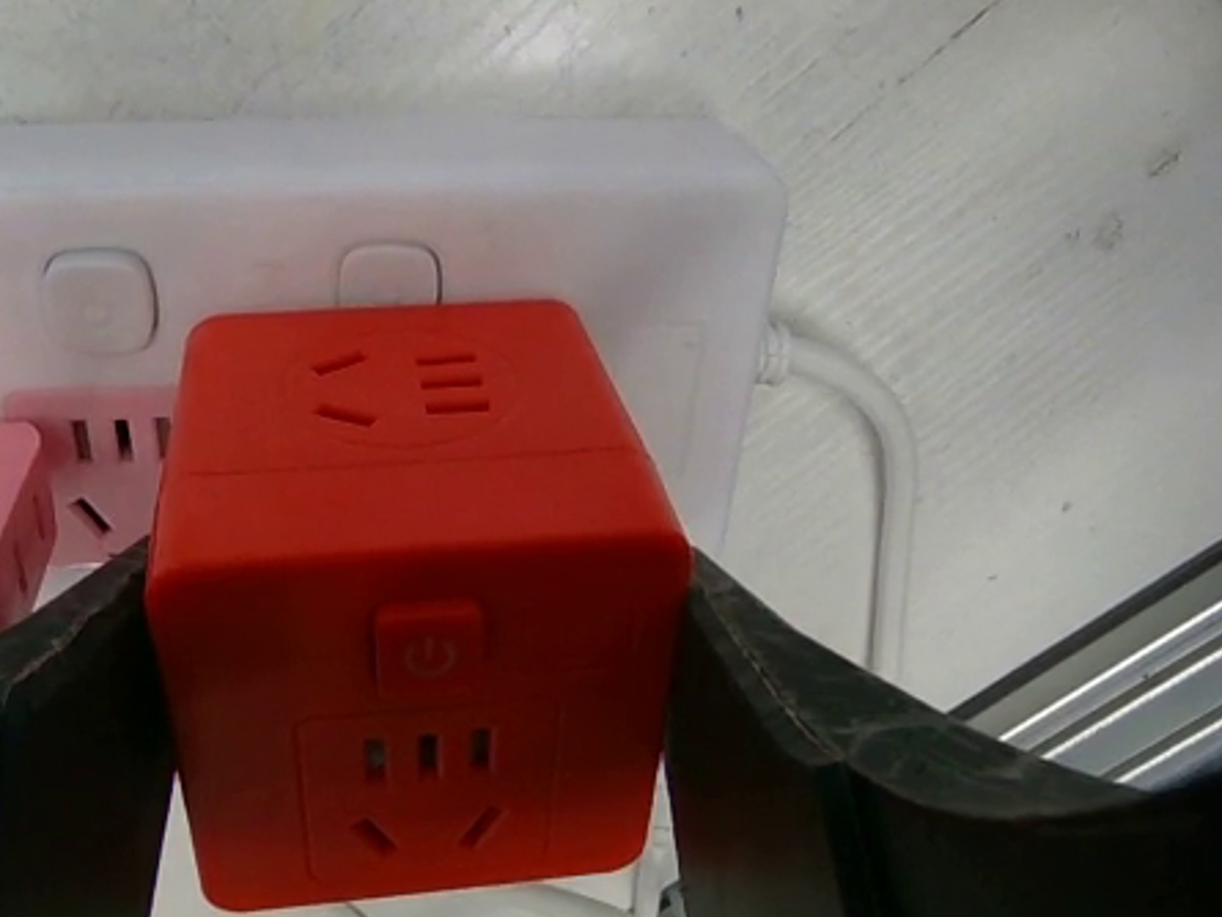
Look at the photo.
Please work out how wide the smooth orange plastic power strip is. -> 5.7 cm
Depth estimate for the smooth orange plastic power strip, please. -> 11.4 cm
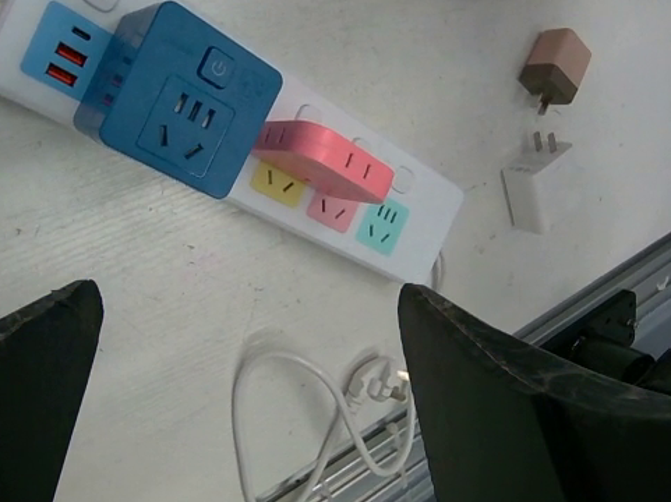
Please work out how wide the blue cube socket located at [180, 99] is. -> 7.5 cm
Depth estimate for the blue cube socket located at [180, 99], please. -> 21.2 cm
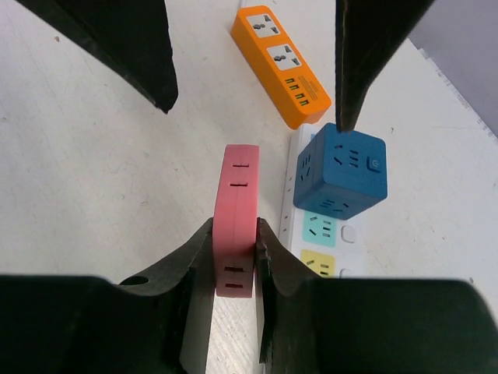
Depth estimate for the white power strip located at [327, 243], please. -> 28.3 cm
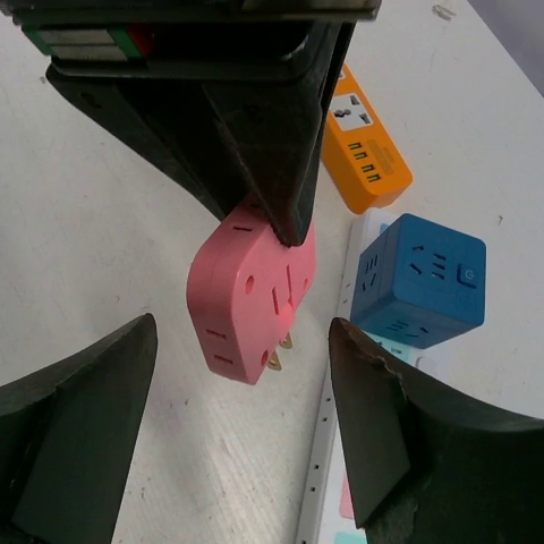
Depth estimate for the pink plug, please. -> 13.6 cm
